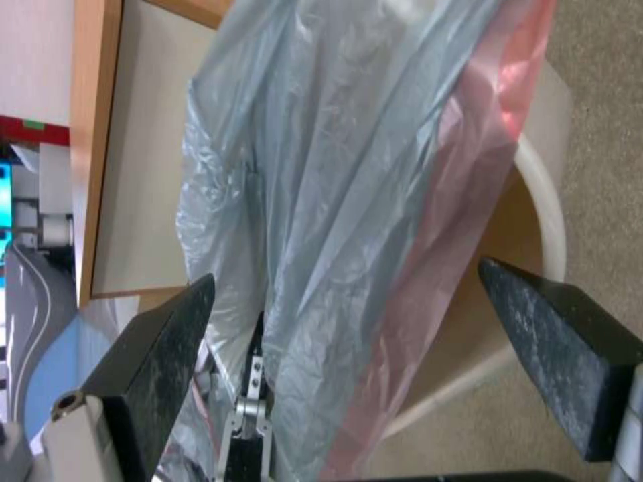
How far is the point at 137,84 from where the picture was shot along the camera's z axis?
1.097 ft

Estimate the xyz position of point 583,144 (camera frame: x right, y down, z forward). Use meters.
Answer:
(0.301, -0.085, 0.378)

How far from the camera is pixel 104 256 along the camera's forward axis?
0.454 meters

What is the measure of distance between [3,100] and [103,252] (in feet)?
1.267

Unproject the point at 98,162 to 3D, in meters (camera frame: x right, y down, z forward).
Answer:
(-0.241, -0.063, 0.347)

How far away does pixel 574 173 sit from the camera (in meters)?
0.383

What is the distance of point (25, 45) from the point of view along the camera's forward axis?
56.2cm

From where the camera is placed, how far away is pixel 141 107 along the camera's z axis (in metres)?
0.351

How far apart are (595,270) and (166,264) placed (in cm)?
58.1

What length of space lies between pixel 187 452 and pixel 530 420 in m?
0.927

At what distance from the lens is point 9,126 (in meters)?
0.763

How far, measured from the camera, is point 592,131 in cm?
37.2

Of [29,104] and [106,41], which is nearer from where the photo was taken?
[106,41]

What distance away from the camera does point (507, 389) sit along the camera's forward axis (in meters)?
0.430

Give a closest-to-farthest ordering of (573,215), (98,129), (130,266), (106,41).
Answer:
(106,41) < (98,129) < (573,215) < (130,266)

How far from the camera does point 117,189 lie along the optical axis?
399mm

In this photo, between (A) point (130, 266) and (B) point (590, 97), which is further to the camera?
(A) point (130, 266)

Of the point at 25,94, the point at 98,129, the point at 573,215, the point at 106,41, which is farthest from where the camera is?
the point at 25,94

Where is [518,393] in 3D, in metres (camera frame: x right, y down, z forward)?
(0.251, 0.148, 0.420)

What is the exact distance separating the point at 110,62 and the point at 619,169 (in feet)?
1.705

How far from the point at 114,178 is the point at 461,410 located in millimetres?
521

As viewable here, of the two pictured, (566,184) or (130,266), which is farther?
(130,266)

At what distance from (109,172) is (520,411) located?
1.813ft
